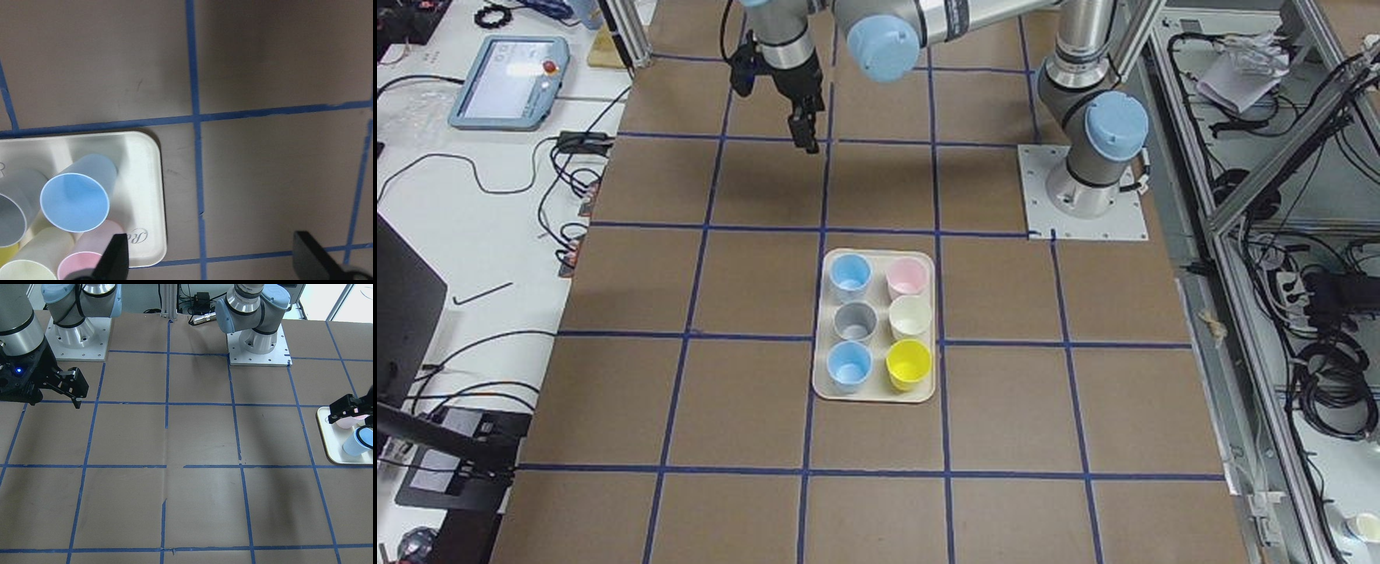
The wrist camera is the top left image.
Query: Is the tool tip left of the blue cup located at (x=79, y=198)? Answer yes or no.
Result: No.
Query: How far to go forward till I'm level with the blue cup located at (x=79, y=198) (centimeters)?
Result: Around 19.7 cm.
